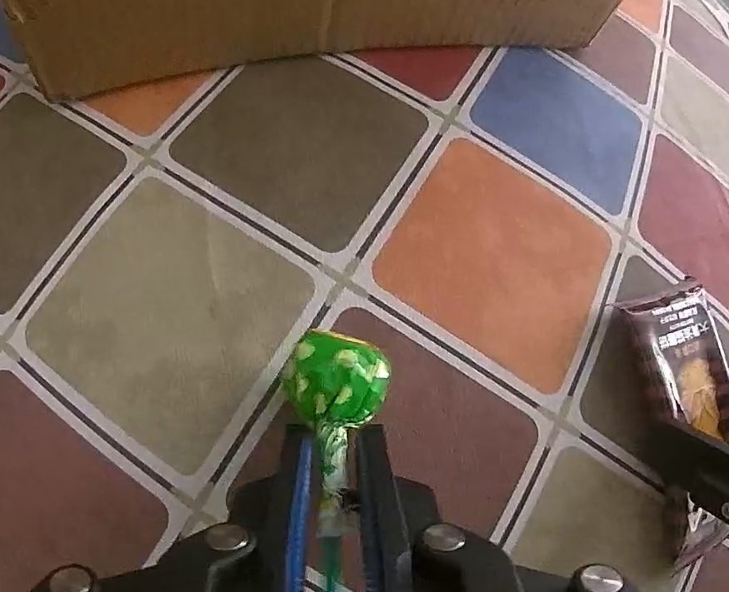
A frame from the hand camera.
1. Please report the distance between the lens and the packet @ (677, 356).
14.4 cm.
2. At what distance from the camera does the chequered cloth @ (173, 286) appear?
13.7 cm.
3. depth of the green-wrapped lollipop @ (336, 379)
11.6 cm.
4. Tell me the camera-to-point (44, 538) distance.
10.6 cm.
